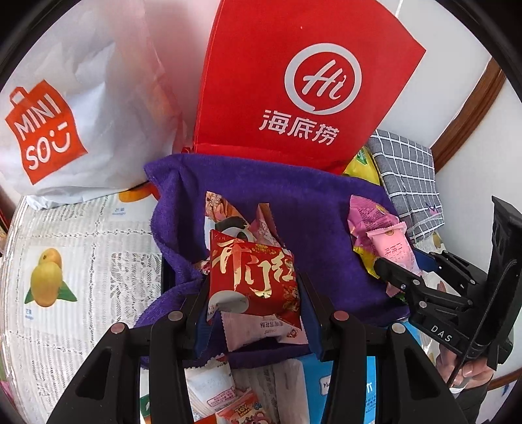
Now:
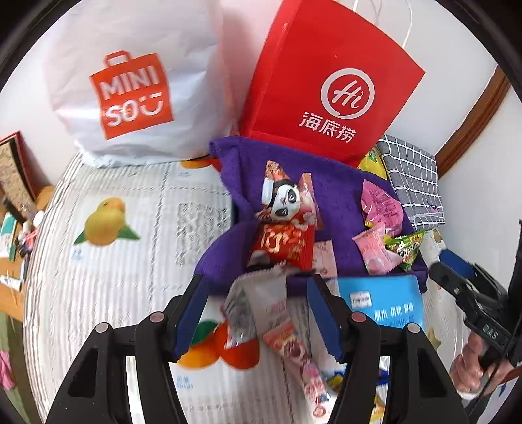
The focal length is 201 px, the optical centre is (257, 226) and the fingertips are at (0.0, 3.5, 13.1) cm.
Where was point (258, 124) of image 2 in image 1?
[203, 135]
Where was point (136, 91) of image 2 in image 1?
[45, 126]
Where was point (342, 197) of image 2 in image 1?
[323, 216]
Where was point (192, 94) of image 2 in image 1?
[98, 116]
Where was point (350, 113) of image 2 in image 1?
[330, 107]
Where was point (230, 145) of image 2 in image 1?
[168, 169]
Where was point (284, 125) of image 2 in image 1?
[240, 131]
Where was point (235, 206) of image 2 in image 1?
[164, 264]
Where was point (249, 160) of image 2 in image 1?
[196, 182]
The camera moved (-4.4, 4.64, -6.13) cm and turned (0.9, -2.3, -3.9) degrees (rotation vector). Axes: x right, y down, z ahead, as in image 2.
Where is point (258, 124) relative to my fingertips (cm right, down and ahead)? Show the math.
Same point in image 1: (203, 135)
Lens distortion: too large to triangulate
Estimated depth ≈ 25.6 cm
Right of the camera ≈ 0.2 cm
Down from the camera ≈ -14.4 cm
From the fingertips = (right, down, depth) − fingertips = (0.2, -14.4, 25.6) − (0.0, 3.5, 13.1) = (0.2, -17.9, 12.5) cm
If I closed now, would that point be between the fingertips? no
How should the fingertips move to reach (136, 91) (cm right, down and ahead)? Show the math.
Same point in image 1: (45, 126)
Lens distortion: too large to triangulate
Estimated depth ≈ 14.5 cm
Right of the camera ≈ -12.5 cm
Down from the camera ≈ -14.1 cm
From the fingertips = (right, down, depth) − fingertips = (-12.5, -14.1, 14.5) − (0.0, 3.5, 13.1) = (-12.5, -17.6, 1.4) cm
If I closed now, would that point be between the fingertips? no
